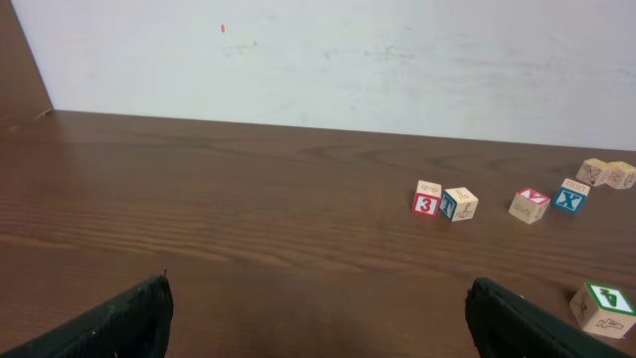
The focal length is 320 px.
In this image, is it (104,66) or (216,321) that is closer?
(216,321)

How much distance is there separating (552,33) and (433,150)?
255 millimetres

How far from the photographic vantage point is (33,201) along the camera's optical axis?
0.384 m

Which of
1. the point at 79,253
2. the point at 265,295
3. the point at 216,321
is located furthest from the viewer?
the point at 79,253

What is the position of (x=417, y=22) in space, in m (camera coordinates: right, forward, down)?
(0.154, 0.507, -0.249)

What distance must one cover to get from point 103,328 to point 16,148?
60.2 centimetres

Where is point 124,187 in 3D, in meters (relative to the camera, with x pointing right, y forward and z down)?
(-0.255, 0.418, 0.010)

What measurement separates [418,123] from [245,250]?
1.335 ft

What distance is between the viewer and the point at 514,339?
74 millimetres

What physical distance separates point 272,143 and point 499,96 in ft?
1.322

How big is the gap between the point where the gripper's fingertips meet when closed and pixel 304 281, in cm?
21.8

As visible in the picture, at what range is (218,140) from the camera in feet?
1.788

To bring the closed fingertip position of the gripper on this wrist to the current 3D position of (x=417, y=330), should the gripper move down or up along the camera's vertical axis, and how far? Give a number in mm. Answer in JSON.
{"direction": "down", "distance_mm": 92}

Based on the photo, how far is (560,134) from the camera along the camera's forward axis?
59.1 cm

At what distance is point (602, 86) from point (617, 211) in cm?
24.3

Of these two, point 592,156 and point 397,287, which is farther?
point 592,156

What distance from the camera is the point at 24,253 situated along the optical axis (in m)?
0.314

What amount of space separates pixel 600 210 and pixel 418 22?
0.374 metres

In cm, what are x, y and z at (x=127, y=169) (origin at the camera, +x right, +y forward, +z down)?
(-27.4, 45.6, -1.5)

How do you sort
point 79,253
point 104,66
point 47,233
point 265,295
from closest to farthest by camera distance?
point 265,295 → point 79,253 → point 47,233 → point 104,66

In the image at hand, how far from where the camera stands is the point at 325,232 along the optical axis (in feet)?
1.197

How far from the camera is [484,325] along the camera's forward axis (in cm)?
8.6

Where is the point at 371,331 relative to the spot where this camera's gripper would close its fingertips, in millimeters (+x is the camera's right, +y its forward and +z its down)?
(43, 168, 91)

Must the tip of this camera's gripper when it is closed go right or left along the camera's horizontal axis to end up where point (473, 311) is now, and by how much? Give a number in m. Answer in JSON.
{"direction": "right", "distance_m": 0.045}

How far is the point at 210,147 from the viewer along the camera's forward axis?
0.523 m

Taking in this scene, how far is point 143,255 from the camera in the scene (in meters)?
0.321

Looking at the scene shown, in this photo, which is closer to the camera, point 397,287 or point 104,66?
point 397,287
